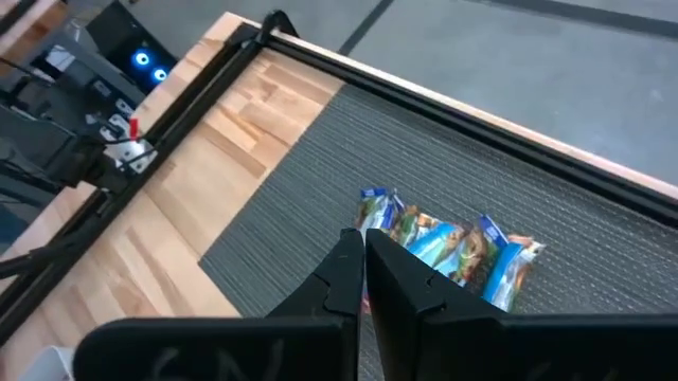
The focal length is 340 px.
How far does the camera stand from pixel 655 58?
47.11 inches

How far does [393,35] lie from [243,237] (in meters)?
1.51

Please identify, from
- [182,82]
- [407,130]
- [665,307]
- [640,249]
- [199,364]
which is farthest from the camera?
[182,82]

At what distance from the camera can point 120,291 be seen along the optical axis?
540mm

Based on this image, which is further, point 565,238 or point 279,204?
point 279,204

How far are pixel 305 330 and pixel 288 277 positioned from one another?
427 millimetres

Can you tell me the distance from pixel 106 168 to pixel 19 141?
0.376 feet

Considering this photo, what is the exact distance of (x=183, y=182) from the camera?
1.931ft

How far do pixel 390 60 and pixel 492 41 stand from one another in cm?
44.1

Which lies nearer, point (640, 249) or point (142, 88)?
point (640, 249)

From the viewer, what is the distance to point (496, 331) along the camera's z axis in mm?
36

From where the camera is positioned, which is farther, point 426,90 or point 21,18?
point 21,18

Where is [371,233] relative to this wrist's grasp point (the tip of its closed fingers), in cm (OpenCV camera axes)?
(0.0, -0.6, -0.9)

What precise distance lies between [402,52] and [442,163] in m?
1.34

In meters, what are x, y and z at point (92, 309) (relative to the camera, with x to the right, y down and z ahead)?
(-0.387, 0.192, 0.545)

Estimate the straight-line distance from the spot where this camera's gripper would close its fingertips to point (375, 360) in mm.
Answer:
310

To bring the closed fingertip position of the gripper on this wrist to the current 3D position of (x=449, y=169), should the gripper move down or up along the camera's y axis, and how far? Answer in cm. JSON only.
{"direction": "up", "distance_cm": 4.3}

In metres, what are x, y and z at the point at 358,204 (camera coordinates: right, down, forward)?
(0.030, 0.020, 0.451)

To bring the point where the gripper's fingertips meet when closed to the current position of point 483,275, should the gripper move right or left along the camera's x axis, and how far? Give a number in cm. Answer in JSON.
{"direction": "right", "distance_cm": 13.9}

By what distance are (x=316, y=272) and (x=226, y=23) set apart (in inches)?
31.20

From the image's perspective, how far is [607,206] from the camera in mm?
351

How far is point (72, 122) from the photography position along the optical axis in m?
1.88

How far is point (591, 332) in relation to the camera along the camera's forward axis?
35 millimetres

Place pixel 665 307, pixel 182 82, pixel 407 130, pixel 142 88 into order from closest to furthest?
1. pixel 665 307
2. pixel 407 130
3. pixel 182 82
4. pixel 142 88

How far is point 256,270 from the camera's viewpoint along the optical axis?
18.39 inches

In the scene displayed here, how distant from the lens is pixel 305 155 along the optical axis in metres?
0.52

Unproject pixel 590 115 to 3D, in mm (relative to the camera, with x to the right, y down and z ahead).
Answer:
(886, -256, 1187)
